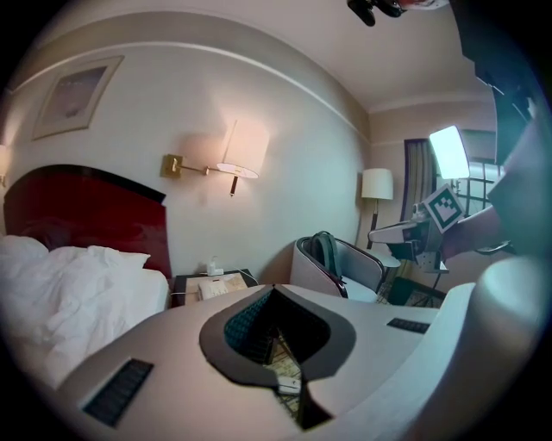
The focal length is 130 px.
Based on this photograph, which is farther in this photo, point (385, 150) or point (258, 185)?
point (385, 150)

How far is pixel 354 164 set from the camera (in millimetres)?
1540

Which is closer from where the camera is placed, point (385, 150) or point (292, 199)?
point (292, 199)

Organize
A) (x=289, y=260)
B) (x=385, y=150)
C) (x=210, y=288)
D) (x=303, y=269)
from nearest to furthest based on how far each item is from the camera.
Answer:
(x=210, y=288) < (x=303, y=269) < (x=289, y=260) < (x=385, y=150)

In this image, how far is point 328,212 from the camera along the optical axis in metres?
1.366

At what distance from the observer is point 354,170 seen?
1.565 meters

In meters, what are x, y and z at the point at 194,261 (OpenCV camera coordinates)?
(-0.519, 0.295, 0.764)

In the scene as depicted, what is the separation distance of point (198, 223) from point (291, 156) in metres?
0.861

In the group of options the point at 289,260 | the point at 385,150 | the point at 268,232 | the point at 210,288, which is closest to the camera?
the point at 210,288

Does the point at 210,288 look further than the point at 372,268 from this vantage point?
No

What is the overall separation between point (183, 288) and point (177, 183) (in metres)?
0.611

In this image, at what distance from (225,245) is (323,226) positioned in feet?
3.302

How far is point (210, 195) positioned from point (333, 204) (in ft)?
4.070

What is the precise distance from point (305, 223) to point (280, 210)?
1.053 ft

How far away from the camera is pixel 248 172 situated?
2.430ft

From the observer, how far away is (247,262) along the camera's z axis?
0.967m

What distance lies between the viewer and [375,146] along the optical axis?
5.602ft

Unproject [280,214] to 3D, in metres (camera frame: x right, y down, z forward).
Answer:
(0.061, -0.024, 1.046)

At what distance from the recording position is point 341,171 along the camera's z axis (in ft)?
4.571

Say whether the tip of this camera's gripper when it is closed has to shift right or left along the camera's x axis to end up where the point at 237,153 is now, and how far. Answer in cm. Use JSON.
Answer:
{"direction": "left", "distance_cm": 17.9}

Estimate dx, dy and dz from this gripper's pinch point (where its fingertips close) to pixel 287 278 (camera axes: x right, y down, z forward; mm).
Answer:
(137, 565, 1117)

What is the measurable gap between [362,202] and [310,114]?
1.507m

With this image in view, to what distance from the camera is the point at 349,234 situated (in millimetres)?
1740

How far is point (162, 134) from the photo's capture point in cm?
54.1

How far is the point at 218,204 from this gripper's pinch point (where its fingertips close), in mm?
781

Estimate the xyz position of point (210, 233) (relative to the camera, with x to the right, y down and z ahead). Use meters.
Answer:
(-0.407, 0.110, 0.793)

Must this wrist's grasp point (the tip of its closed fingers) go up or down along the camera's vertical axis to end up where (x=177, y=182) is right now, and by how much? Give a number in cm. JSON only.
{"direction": "up", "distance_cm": 25.5}
